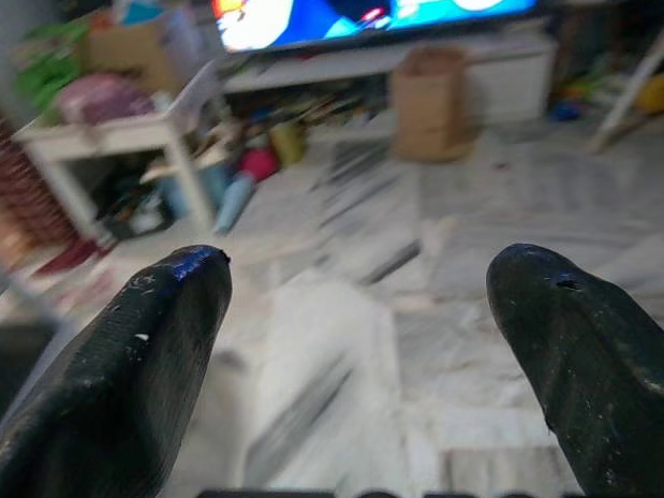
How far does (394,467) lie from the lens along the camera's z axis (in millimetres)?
808

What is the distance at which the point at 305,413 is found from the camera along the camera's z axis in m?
0.909

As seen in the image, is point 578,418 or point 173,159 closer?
point 578,418

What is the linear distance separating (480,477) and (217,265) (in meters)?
0.845

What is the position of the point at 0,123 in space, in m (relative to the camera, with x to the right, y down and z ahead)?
(-0.938, -0.354, 1.235)

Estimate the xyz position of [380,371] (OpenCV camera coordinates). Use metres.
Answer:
(0.107, 0.270, 0.953)

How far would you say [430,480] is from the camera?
784mm

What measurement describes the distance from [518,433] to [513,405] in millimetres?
55

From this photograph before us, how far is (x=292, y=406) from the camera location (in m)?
0.926

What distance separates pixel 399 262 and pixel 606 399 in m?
1.139

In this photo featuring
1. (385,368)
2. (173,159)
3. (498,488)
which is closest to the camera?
(498,488)

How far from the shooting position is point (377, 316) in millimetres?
1068

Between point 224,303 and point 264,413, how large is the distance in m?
0.890

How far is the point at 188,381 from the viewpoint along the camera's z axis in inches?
3.07

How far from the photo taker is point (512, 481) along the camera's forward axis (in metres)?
0.765

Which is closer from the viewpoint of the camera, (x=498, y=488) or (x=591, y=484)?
(x=591, y=484)

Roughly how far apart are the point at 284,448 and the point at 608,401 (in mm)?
894

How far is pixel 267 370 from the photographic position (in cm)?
100.0

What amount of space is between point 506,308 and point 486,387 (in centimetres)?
88.7

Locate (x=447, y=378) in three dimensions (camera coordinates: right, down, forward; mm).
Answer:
(247, 275, 918)

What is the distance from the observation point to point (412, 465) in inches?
31.74

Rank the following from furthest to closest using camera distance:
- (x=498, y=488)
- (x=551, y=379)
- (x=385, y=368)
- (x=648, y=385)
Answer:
1. (x=385, y=368)
2. (x=498, y=488)
3. (x=551, y=379)
4. (x=648, y=385)

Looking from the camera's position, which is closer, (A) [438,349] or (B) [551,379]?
(B) [551,379]
